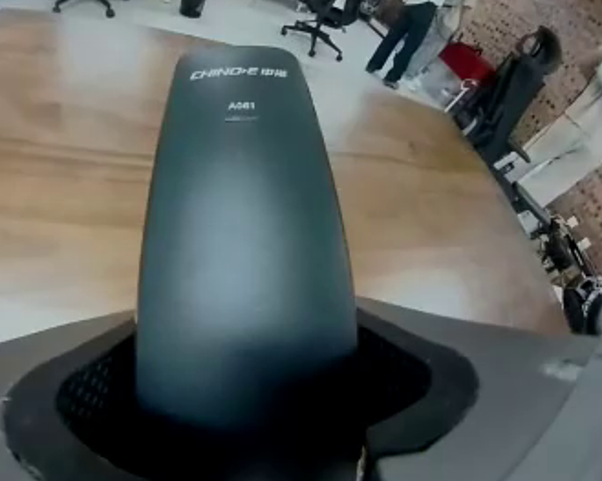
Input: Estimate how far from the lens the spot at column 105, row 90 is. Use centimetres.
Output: Approx. 19.4 cm.
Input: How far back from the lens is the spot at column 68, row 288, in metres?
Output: Approx. 0.134 m.
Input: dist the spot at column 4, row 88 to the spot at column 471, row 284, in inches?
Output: Approx. 21.6 in.
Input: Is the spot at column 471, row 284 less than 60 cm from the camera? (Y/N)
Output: Y.
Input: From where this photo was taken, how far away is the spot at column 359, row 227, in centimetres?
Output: Approx. 28.0 cm.
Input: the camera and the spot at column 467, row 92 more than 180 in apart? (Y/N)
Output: N.
